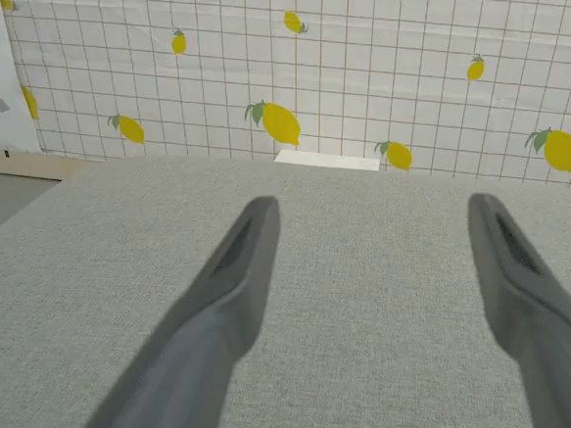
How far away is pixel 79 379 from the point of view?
28.8 centimetres

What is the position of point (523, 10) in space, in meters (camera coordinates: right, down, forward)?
(0.432, -0.373, 0.795)

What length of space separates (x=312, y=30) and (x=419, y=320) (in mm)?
740

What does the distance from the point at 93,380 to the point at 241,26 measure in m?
0.797

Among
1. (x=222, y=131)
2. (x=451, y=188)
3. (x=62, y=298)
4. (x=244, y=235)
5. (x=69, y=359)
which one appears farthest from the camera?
(x=222, y=131)

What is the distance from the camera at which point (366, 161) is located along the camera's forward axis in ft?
3.308

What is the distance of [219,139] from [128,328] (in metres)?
0.806

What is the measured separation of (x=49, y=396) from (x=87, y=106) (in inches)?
37.68

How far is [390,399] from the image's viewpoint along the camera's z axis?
0.850ft

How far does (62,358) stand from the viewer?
0.995 feet

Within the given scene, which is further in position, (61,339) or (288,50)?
(288,50)

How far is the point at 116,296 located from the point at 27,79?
37.92 inches

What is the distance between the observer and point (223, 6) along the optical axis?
92.3 centimetres

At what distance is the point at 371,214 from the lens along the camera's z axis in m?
0.414

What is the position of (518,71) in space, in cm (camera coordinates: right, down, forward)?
(44.7, -27.4, 85.2)

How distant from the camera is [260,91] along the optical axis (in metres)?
1.001

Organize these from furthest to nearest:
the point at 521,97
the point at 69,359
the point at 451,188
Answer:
1. the point at 521,97
2. the point at 451,188
3. the point at 69,359

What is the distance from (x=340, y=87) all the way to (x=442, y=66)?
20.8 cm

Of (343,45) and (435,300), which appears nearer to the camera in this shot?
(435,300)

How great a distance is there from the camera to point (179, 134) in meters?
1.104

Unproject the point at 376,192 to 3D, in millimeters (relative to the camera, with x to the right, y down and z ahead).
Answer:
(88, -22, 455)

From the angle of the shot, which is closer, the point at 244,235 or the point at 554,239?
the point at 244,235

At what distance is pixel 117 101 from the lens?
1.095m
